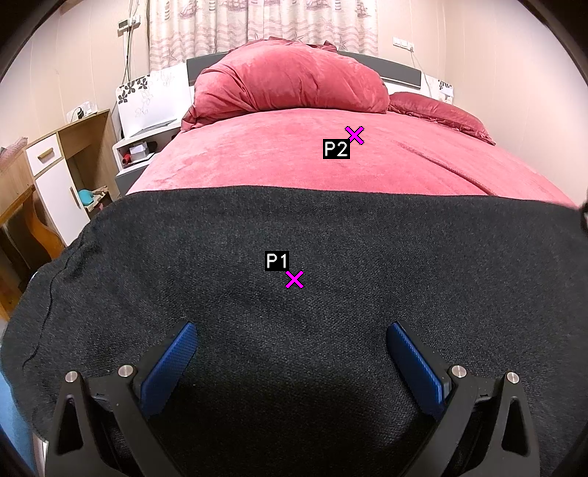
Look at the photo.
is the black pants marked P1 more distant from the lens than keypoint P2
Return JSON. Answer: {"result": false}
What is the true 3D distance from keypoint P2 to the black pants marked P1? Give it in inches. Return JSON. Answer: {"result_in": 15.8}
